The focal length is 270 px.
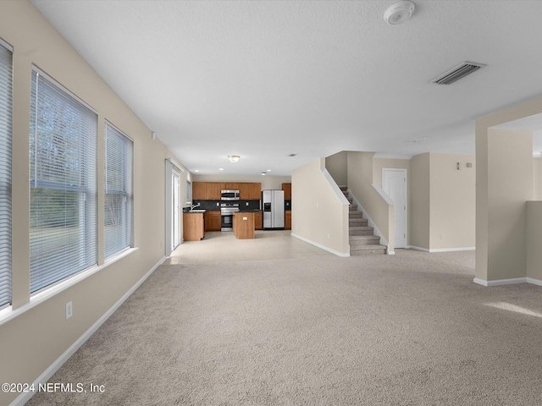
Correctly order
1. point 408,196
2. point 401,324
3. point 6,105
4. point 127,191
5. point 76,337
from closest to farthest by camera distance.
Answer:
point 6,105
point 76,337
point 401,324
point 127,191
point 408,196

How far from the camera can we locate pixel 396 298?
11.5ft

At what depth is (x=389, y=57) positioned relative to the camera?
7.67 feet

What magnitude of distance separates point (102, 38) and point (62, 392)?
8.17 ft

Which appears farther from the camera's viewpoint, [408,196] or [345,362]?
[408,196]

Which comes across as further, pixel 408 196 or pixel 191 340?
pixel 408 196

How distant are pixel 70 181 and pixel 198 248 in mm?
5446

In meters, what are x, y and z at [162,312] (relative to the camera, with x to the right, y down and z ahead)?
(-1.22, 1.23, 3.05)

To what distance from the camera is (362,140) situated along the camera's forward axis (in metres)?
5.41

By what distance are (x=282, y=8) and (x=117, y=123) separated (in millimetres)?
2410

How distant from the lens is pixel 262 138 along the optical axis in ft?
17.0

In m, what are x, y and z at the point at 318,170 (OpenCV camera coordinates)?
(1.31, -0.91, 7.60)

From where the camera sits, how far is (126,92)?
10.2ft

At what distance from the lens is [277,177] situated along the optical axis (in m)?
12.7

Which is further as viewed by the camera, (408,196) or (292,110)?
(408,196)

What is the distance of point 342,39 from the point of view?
6.83 feet

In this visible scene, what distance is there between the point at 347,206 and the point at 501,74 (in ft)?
13.0

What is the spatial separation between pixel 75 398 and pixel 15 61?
2.09m

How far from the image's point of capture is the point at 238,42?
6.97 feet

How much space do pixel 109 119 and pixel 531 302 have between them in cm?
548

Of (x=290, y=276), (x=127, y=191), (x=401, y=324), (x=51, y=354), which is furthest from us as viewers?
(x=290, y=276)

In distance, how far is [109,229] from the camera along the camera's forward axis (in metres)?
3.11

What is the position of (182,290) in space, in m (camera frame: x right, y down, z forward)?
(-1.25, 1.24, 3.86)
